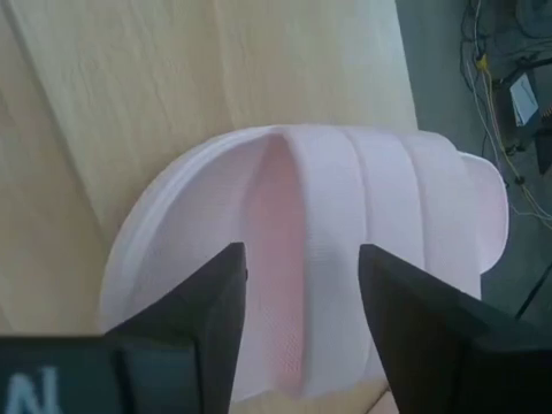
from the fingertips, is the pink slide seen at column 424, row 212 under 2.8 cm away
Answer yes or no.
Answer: no
